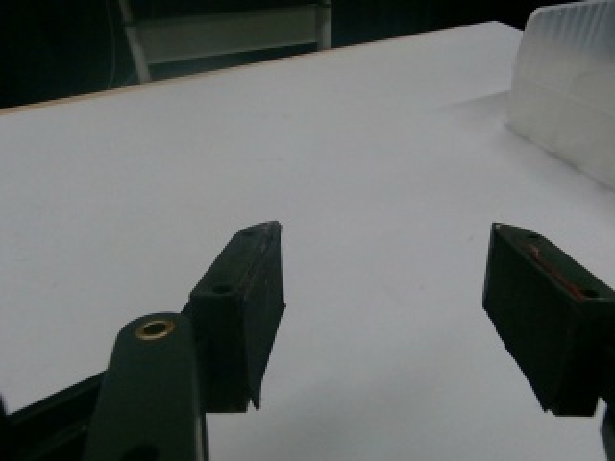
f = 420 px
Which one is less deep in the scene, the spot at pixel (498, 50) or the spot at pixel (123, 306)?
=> The spot at pixel (123, 306)
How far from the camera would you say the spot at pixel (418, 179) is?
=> 302mm
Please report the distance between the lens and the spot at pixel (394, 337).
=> 204mm
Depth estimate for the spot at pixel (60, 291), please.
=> 233mm
